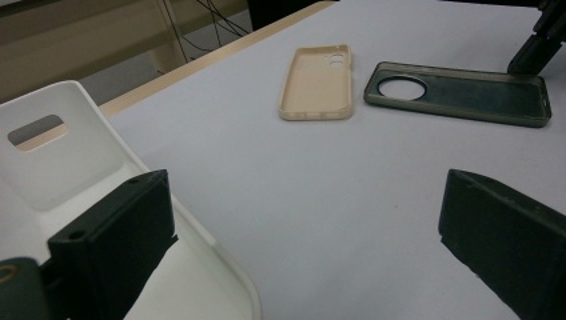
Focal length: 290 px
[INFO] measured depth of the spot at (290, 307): 18.1 cm
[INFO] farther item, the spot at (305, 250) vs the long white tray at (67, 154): the long white tray at (67, 154)
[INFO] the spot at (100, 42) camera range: 140.7 cm
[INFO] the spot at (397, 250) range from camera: 19.9 cm
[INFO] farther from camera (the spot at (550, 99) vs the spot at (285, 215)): the spot at (550, 99)
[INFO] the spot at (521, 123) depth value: 27.0 cm
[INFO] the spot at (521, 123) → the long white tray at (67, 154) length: 42.2 cm
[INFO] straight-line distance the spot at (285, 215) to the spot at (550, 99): 29.8 cm
